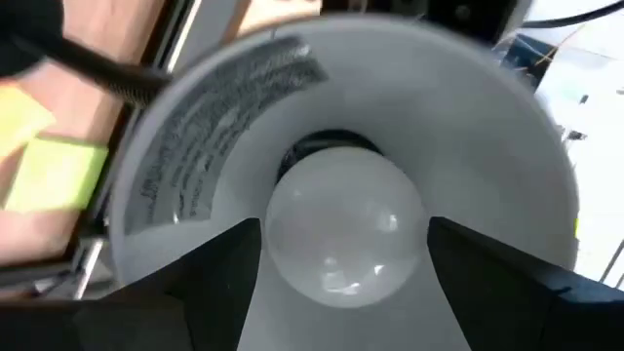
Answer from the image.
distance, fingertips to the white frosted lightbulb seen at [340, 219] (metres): 0.005
